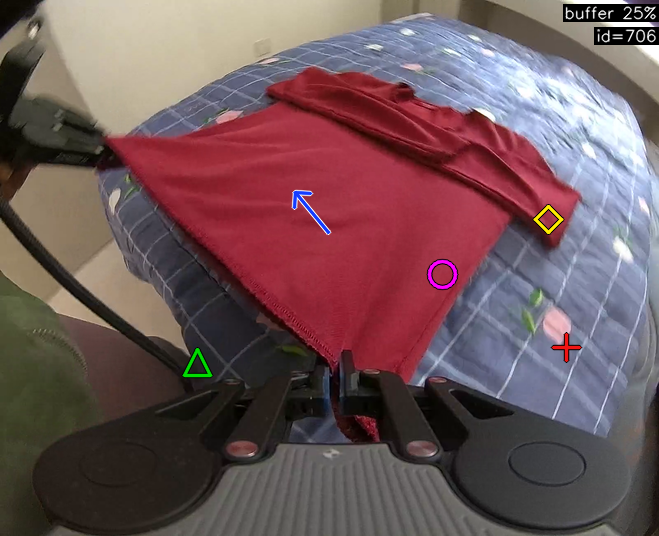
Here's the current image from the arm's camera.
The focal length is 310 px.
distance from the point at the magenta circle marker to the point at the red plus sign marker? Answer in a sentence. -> They're about 167 millimetres apart.
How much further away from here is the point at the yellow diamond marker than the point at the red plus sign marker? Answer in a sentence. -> That's about 51 millimetres.
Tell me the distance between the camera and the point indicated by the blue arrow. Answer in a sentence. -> It's roughly 297 millimetres from the lens.
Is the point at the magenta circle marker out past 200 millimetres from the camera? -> yes
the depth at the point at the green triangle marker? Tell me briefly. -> Around 259 millimetres.
